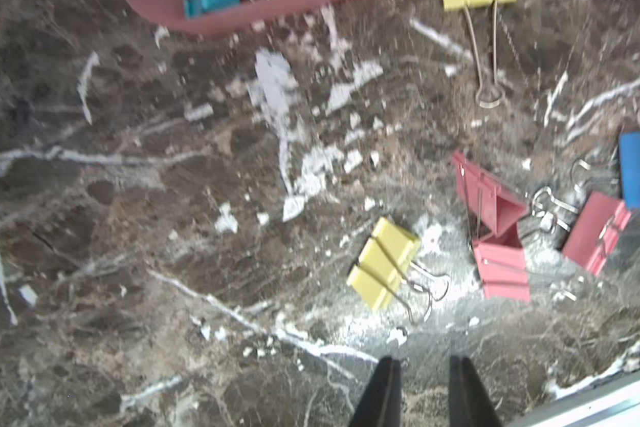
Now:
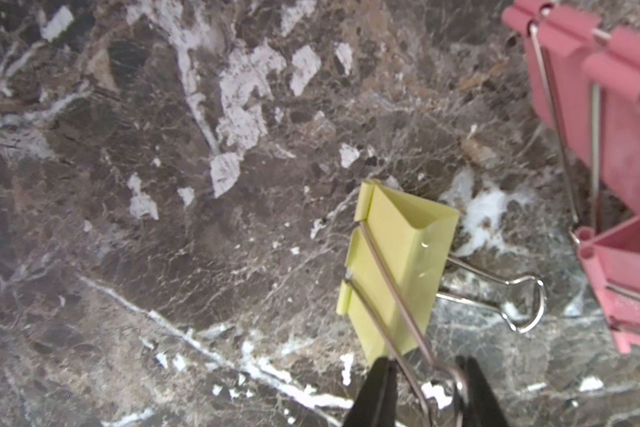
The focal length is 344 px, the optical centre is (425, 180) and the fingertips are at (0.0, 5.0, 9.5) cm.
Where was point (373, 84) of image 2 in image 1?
[387, 172]
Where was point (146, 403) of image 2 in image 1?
[176, 372]
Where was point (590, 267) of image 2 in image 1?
[476, 252]
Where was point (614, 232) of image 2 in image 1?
[485, 238]
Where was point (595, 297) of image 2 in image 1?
[476, 276]
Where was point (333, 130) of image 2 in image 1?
[363, 191]
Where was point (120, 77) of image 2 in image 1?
[236, 148]
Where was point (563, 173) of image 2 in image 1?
[466, 219]
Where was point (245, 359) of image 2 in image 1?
[277, 325]
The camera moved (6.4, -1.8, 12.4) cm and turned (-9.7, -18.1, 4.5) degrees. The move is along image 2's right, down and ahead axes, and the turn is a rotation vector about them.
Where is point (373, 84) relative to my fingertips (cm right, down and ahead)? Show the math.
In image 1: (387, 172)
Lens distortion: small
Corrected for the turn = (387, 172) rotated by (9.7, 18.1, -4.5) degrees = (494, 111)
Parallax in x = 494 - 373 = 121 px
Pixels from centre = 494 - 425 = 69 px
Depth = (focal length * move right - pixels from centre * move ahead) / parallax = (344 * 6.4 - 69 * 12.4) / 121 = (2201.6 - 855.6) / 121 = 1346 / 121 = 11.1 cm
Right of the camera: about -1.7 cm
Down from the camera: about -2.9 cm
From the fingertips = (right, down, depth) - fingertips = (-1.7, -2.9, 11.1) - (0.0, 5.0, 9.5) = (-1.7, -7.9, 1.6) cm
Between the fingers? no
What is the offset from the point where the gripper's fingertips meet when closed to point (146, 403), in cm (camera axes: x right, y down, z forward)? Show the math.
In image 1: (176, 372)
Lens distortion: small
Corrected for the turn = (176, 372) rotated by (9.7, 18.1, -4.5) degrees = (335, 292)
Parallax in x = 335 - 146 = 189 px
Pixels from centre = 335 - 425 = -90 px
Depth = (focal length * move right - pixels from centre * move ahead) / parallax = (344 * 6.4 - (-90) * 12.4) / 189 = (2201.6 - (-1116)) / 189 = 3317.6 / 189 = 17.6 cm
Right of the camera: about -14.3 cm
Down from the camera: about 10.7 cm
From the fingertips = (right, down, depth) - fingertips = (-14.3, 10.7, 17.6) - (0.0, 5.0, 9.5) = (-14.3, 5.7, 8.1) cm
Between the fingers? no
